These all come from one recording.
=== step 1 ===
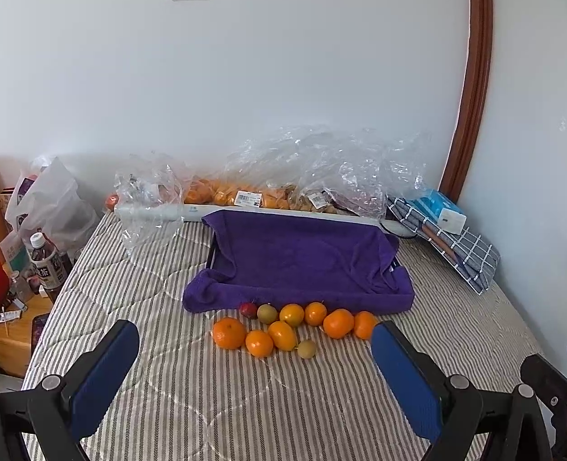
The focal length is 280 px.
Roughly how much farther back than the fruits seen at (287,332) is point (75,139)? 20.5cm
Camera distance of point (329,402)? 27.7cm
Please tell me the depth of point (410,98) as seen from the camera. 64.7cm
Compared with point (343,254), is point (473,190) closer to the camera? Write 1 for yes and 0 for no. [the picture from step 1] 0
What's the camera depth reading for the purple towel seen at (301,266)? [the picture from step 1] 47.3cm
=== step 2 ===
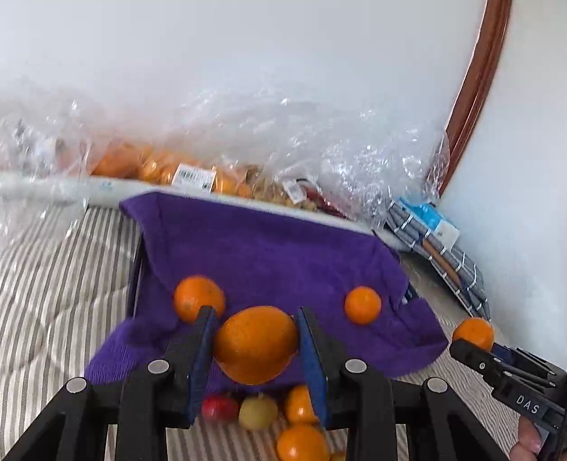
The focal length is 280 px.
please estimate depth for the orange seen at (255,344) 10.0cm
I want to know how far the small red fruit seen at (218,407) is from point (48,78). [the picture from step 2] 48.9cm
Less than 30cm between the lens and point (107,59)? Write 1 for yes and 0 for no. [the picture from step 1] 0
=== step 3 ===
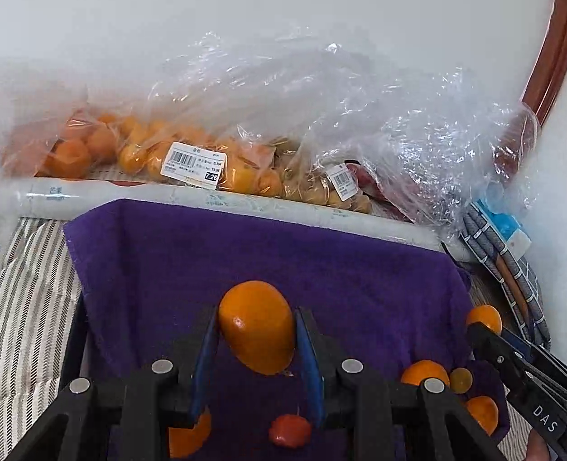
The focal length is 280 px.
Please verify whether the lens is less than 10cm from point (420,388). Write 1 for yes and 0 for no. 1
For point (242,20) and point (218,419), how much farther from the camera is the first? 10.3cm
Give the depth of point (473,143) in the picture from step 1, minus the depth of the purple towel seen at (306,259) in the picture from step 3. 46.0cm
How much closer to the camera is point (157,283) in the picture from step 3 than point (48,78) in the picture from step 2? 9.3cm
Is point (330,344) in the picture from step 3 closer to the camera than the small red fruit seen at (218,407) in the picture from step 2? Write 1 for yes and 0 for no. 1
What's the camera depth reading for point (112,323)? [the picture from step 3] 12.8cm
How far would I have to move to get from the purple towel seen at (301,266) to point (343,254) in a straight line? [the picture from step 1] 9.5cm
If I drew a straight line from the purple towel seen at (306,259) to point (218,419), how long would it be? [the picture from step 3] 13.7cm
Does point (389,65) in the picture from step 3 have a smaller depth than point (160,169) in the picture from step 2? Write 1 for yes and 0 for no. 1
